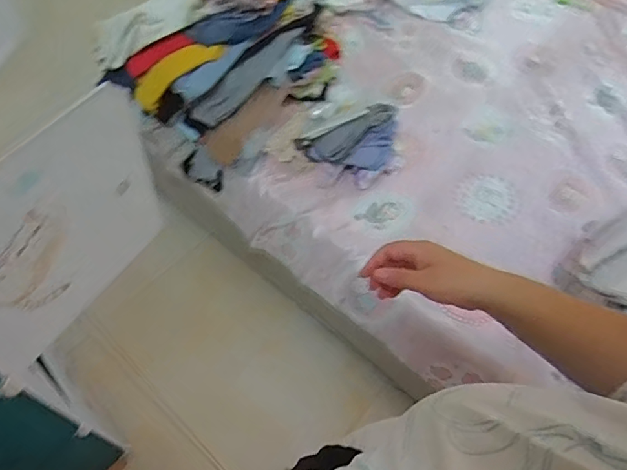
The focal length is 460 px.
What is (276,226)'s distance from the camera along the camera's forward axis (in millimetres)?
1272

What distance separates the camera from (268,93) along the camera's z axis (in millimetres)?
1293

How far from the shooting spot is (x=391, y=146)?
1378 millimetres

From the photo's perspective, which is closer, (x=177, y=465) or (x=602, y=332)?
(x=602, y=332)

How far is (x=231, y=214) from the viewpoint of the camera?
1344mm

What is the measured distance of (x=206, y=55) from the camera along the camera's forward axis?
1150mm

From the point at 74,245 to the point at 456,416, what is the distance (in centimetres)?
56.0

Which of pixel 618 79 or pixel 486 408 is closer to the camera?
pixel 486 408

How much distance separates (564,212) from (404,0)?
3.740ft

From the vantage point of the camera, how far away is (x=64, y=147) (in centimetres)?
58.2

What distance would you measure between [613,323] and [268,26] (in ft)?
3.456

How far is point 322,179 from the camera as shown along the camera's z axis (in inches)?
51.49

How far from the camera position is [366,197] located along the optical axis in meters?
1.310

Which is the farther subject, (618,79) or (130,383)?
(618,79)

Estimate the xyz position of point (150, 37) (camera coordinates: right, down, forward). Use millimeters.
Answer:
(-422, -511, 1182)

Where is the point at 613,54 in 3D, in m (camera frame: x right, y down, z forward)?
(1.269, -0.768, 2.069)

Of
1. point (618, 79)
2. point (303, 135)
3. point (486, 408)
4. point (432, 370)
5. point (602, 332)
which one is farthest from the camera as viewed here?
point (618, 79)

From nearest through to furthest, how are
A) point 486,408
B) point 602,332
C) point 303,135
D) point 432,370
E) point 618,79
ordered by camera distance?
point 486,408, point 602,332, point 432,370, point 303,135, point 618,79

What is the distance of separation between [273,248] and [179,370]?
1.550ft

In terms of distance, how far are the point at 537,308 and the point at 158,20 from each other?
112.2 cm

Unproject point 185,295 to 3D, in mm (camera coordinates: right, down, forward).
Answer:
(-402, 188, 1417)

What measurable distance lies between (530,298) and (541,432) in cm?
19.4

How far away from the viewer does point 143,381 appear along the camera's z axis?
132.7cm
